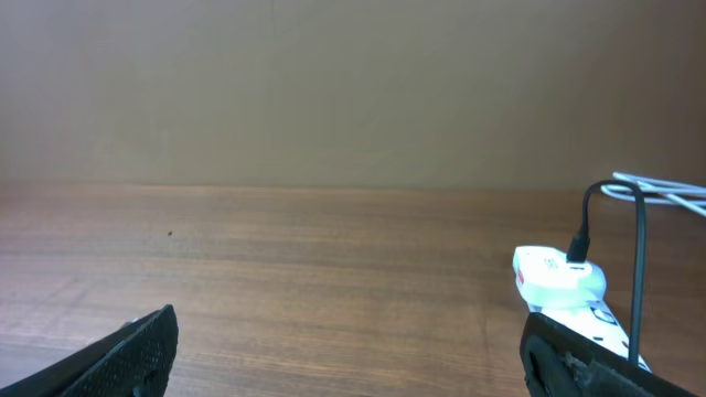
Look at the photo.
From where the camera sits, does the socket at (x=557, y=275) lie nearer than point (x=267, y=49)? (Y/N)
Y

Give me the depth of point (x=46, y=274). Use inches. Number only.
18

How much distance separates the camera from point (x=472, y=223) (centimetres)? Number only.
52

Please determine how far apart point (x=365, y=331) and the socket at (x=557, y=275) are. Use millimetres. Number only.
183

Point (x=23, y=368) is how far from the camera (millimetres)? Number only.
322

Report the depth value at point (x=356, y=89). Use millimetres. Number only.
576

